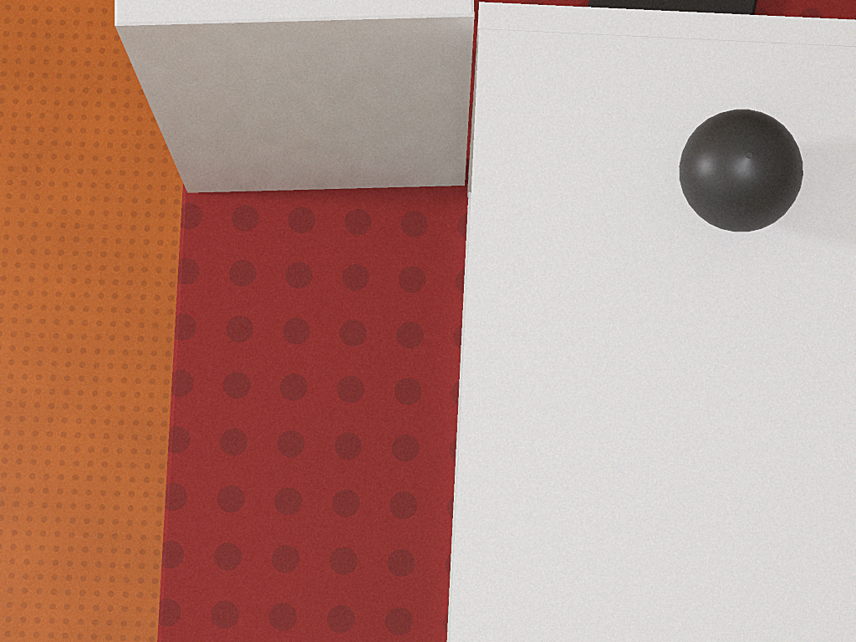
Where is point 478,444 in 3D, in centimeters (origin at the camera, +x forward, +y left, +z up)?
(84.1, -1.8, -4.3)

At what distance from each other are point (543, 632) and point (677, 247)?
0.144 meters

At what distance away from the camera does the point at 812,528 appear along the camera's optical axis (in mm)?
835

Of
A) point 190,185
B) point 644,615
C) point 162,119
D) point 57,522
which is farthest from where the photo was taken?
point 57,522

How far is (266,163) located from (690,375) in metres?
0.297

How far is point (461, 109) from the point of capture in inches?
39.12

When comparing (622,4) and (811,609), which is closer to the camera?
(811,609)

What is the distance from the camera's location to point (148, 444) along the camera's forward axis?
6.177ft

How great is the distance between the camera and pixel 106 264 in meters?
1.908

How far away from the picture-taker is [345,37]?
89.0cm

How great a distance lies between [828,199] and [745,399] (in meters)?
0.079

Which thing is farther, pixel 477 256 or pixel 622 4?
pixel 622 4

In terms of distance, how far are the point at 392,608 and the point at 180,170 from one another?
22.1 centimetres

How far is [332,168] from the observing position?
3.569 ft

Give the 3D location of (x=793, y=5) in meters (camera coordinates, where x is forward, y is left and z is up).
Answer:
(1.146, -0.174, 0.150)

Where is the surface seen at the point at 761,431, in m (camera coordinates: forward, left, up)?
(0.841, -0.117, -0.039)

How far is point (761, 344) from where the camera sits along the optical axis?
847mm

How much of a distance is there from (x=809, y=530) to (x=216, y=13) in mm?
280

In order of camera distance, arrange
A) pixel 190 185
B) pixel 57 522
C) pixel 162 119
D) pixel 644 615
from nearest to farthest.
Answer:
pixel 644 615 < pixel 162 119 < pixel 190 185 < pixel 57 522

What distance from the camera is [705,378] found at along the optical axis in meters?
0.845

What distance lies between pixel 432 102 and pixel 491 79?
120mm

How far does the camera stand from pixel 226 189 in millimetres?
1122
